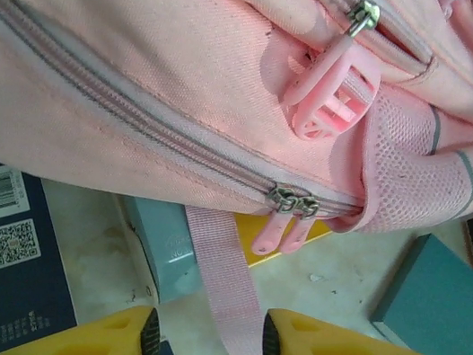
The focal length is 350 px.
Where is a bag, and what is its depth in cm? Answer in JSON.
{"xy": [152, 58], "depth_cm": 11.2}
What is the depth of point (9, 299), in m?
0.18
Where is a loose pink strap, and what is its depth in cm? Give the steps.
Position in the image: (223, 283)
Endpoints: (207, 292), (252, 279)
Span in pixels = sqrt((252 - 207)^2 + (292 - 279)^2) = 47 px
Actual span ≈ 2.4 cm
Depth = focal length * actual span / span in pixels = 350 * 2.4 / 47 = 17.9 cm
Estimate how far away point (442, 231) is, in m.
0.30
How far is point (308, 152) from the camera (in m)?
0.15
